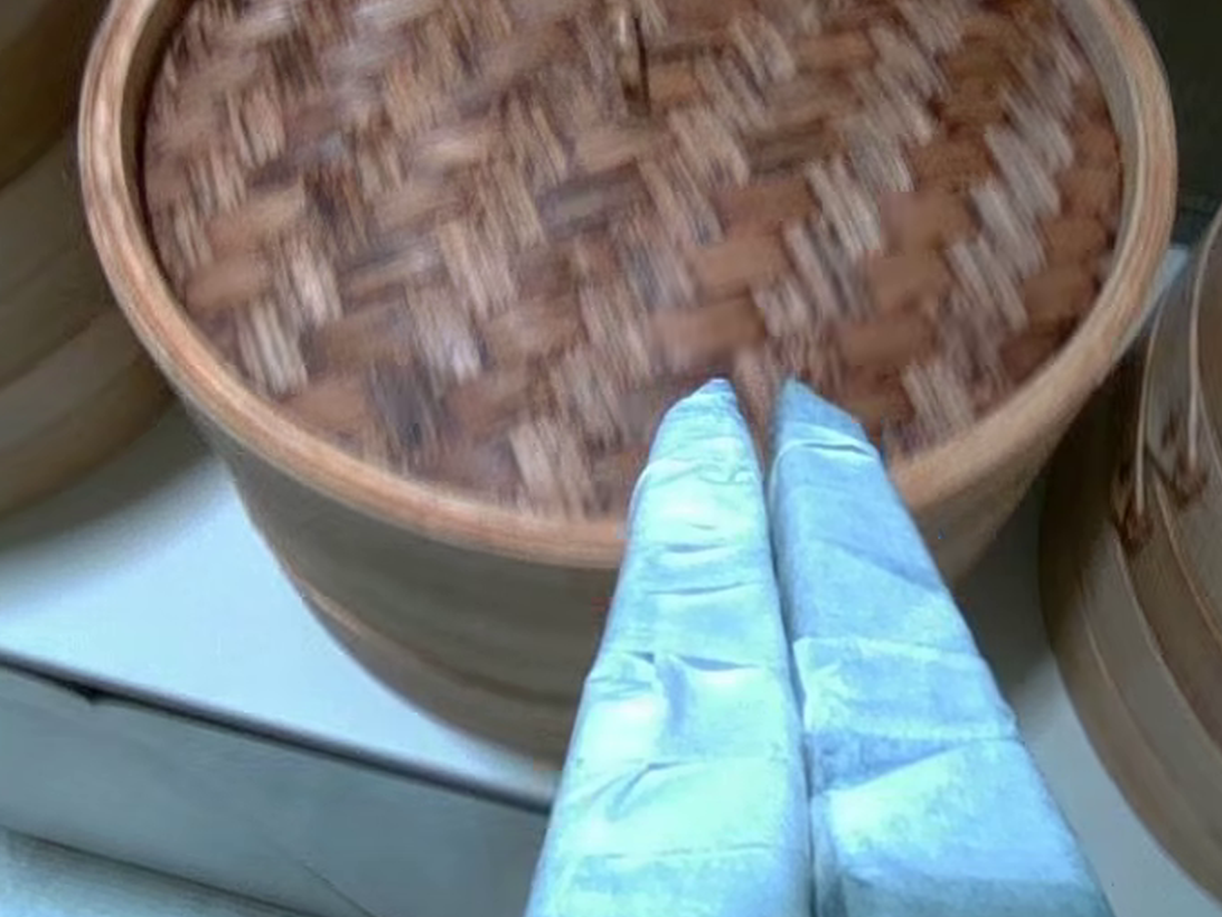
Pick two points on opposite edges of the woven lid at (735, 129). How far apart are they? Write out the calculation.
Real span ≈ 24.4 cm
Opposite edges: (158, 246), (1087, 59)
Apparent span = √((1087 − 158)² + (246 − 59)²) = 948 px
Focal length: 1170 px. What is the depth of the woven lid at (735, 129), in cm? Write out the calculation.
Depth = focal length × real span ÷ apparent span = 1170 × 24.4 ÷ 948 = 30.1 cm
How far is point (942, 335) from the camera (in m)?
0.27
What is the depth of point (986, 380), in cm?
26.2
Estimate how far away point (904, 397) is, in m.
0.26
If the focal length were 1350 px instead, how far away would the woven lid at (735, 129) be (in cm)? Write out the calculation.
Depth = focal length × real span ÷ apparent span = 1350 × 24.4 ÷ 948 = 34.7 cm
